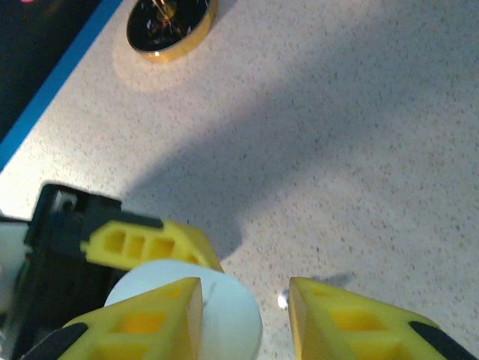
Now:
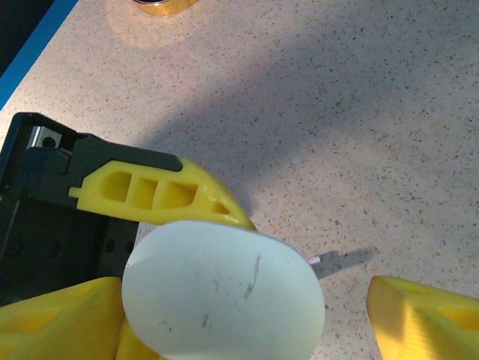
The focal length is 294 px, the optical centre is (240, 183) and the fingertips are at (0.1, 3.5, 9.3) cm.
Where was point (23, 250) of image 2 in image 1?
[47, 290]
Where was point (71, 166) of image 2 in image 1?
[82, 226]
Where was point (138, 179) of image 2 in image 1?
[130, 236]
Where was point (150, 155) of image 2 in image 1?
[139, 217]
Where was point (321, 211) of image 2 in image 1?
[303, 239]
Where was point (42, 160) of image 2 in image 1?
[61, 222]
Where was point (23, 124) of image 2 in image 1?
[50, 192]
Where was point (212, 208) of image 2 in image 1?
[185, 258]
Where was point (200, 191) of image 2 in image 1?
[177, 246]
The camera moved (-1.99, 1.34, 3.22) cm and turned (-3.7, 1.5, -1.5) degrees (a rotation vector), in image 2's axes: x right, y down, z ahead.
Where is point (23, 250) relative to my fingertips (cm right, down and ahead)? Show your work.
In image 1: (47, 290)
Lens distortion: too large to triangulate
Depth: about 10.6 cm
Right of the camera = (x - centre x) * depth / focal length = (23 - 240) * 10.6 / 294 = -7.8 cm
Down from the camera = (y - centre y) * depth / focal length = (250 - 183) * 10.6 / 294 = 2.4 cm
From the fingertips = (right, down, depth) - fingertips = (-7.8, 2.4, 10.6) - (0.1, 3.5, 9.3) = (-7.9, -1.1, 1.3) cm
Is that point where the fingertips would close? no
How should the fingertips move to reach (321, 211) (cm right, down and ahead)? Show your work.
In image 1: (303, 239)
Lens distortion: small
Corrected for the turn = (303, 239) rotated by (3.7, -1.5, 1.5) degrees = (293, 221)
Disparity in x = 293 - 321 = -28 px
Pixels from centre = 293 - 240 = 53 px
Depth = (focal length * move right - pixels from centre * move ahead) / disparity = (294 * (-1.99) - 53 * 3.22) / (-28) = (-585.06 - 170.66) / (-28) = -755.72 / (-28) = 27.0 cm
Right of the camera = (x - centre x) * depth / focal length = (321 - 240) * 27.0 / 294 = 7.4 cm
Down from the camera = (y - centre y) * depth / focal length = (211 - 183) * 27.0 / 294 = 2.6 cm
From the fingertips = (right, down, depth) - fingertips = (7.4, 2.6, 27.0) - (0.1, 3.5, 9.3) = (7.3, -0.9, 17.7) cm
Is that point where the fingertips would close? no
